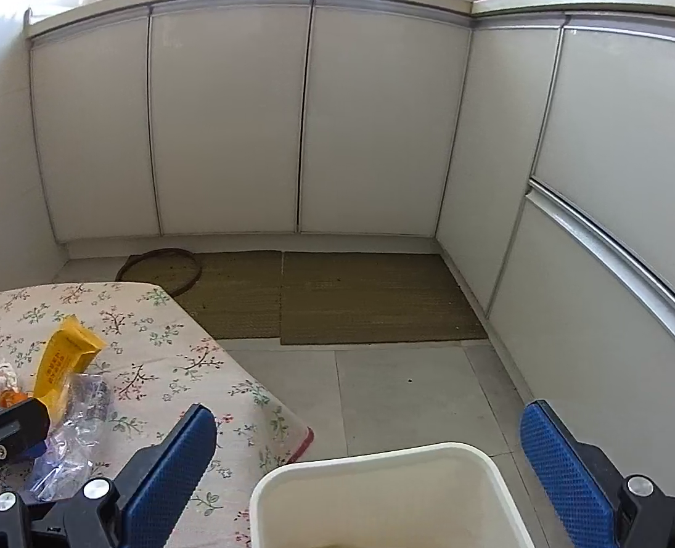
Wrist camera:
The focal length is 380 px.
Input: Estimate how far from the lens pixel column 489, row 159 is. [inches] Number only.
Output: 30.2
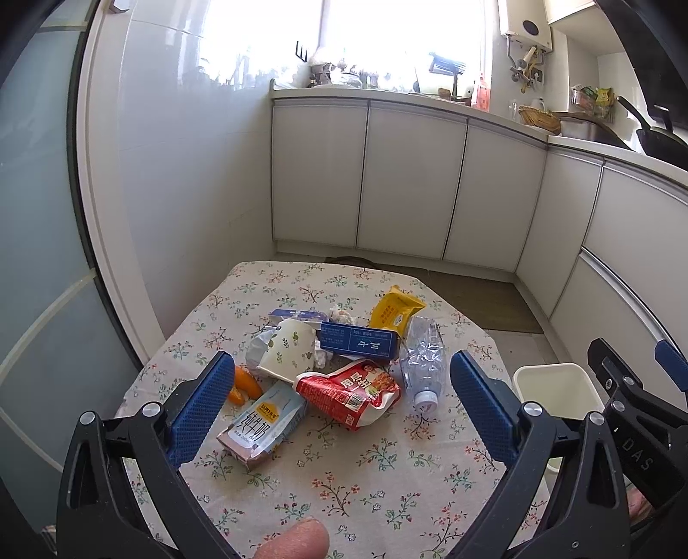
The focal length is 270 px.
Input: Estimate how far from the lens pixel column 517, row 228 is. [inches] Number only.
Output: 40.0
